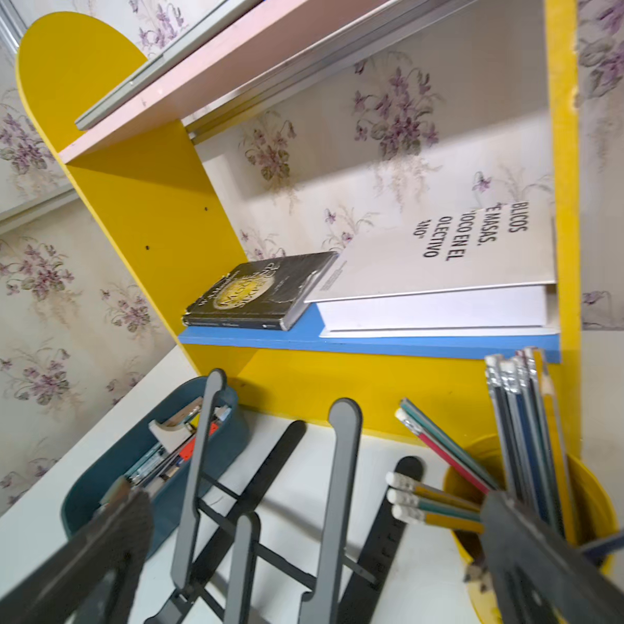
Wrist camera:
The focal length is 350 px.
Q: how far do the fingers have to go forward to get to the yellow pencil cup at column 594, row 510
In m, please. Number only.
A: 0.079
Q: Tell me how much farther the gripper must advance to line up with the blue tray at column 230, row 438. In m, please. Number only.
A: 0.289
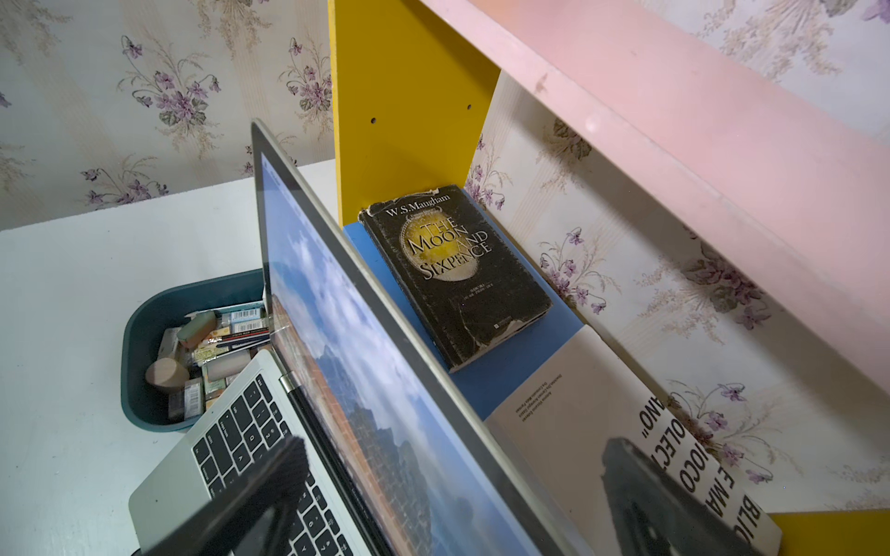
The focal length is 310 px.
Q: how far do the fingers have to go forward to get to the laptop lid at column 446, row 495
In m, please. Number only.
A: 0.019
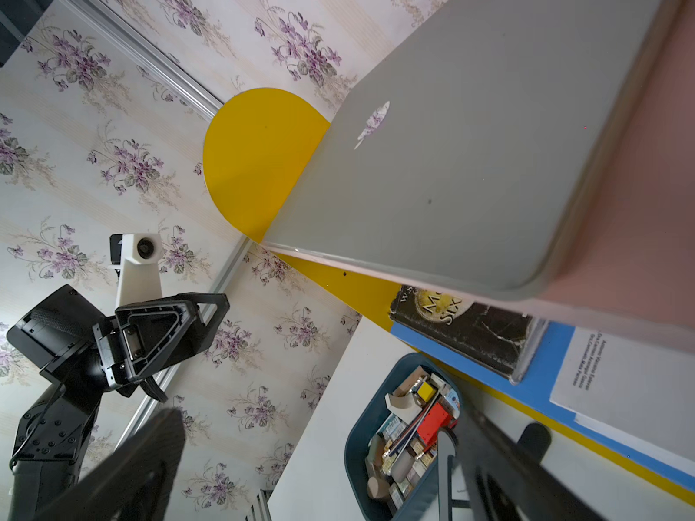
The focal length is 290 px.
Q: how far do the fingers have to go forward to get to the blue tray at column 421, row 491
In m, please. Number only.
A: 0.174
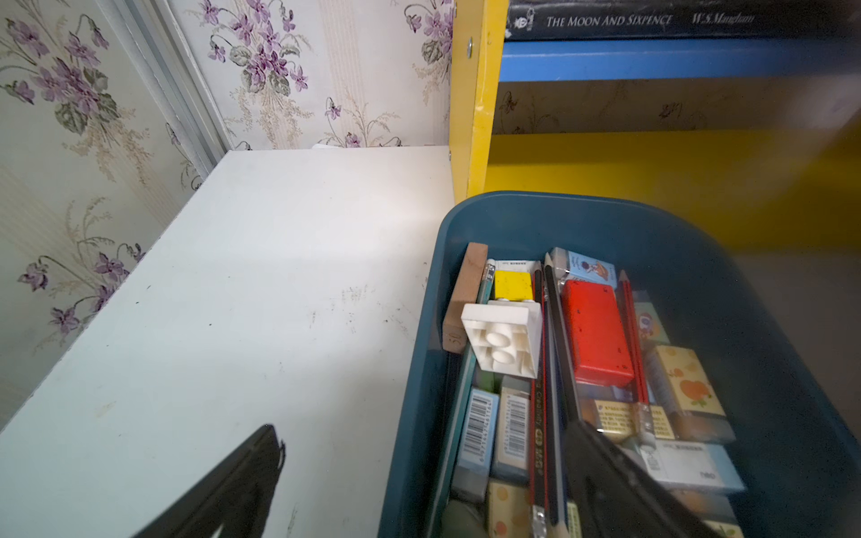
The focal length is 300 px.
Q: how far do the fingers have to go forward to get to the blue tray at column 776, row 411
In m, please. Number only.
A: 0.027
